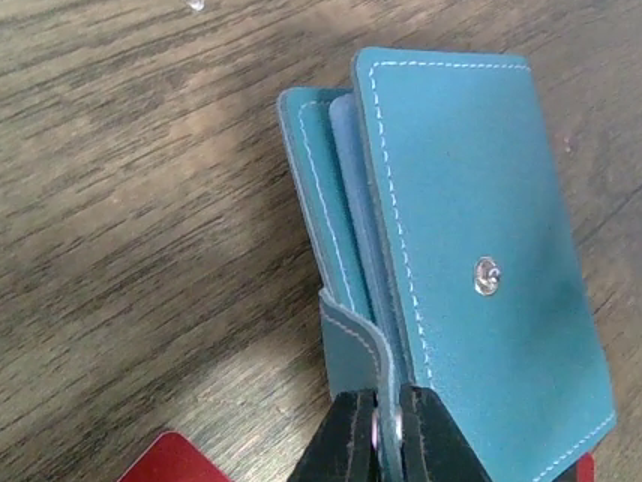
Input: Estimate how far from the lens the card holder near (476, 298) is. Measure in metres. A rough figure will do. Format: JSON
Output: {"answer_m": 0.13}
Input: What's the camera depth reading for pixel (78, 334)? Measure in metres. A rough figure will do. Format: JSON
Output: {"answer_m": 0.12}
Input: Quick one: pixel (339, 431) nearer the lens than pixel (368, 352)? Format: JSON
Output: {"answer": true}
Input: what is distance of pixel (288, 15) to the camera
Measure in metres. A rough figure will do. Format: JSON
Output: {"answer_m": 0.14}
Input: From this vantage point, how far off is pixel (120, 253)? Measure in metres. A rough figure will do. Format: JSON
Output: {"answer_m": 0.12}
Input: Quick one: depth of pixel (24, 59)? Measure in metres. A rough figure will do. Format: JSON
Output: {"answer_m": 0.12}
